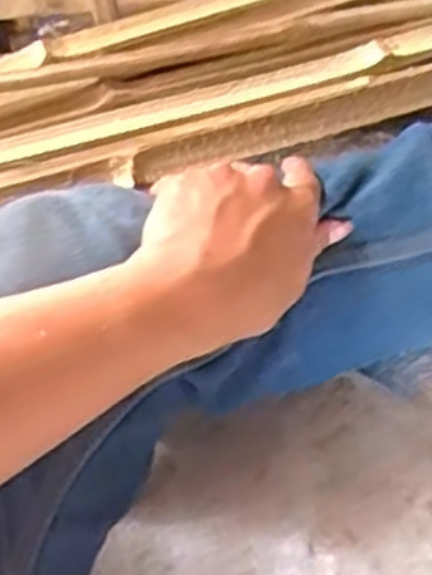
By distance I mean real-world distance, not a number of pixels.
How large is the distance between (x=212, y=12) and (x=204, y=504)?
37.8cm

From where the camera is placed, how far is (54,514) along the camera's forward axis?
421 mm

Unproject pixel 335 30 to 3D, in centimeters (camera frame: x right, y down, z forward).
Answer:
(9.3, -19.9, 70.0)

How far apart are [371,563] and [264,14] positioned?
1.325ft

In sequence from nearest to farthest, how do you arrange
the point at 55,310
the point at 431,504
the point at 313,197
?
the point at 55,310
the point at 313,197
the point at 431,504

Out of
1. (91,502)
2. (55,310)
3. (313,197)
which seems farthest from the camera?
(313,197)

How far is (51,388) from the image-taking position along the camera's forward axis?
37.5 centimetres

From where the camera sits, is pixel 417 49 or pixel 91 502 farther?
pixel 417 49

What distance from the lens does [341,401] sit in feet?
1.92

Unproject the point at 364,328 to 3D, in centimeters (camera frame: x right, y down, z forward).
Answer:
(8.4, 2.2, 54.0)

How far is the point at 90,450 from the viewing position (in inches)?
16.95

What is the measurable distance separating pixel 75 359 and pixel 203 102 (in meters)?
0.35

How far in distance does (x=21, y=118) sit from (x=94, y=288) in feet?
0.99

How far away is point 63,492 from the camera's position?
1.387 feet

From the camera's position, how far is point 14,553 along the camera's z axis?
40.4cm

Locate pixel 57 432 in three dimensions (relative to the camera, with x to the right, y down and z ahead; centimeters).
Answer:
(-6.7, 6.1, 39.0)

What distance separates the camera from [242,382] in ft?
1.66

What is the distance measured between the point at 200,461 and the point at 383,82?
12.15 inches

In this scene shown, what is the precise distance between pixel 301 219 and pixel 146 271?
0.10 meters

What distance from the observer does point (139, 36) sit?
0.68 metres

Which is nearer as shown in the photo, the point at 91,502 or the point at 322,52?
the point at 91,502

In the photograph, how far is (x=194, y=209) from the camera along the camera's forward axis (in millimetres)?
458

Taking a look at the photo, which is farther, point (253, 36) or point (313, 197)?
point (253, 36)
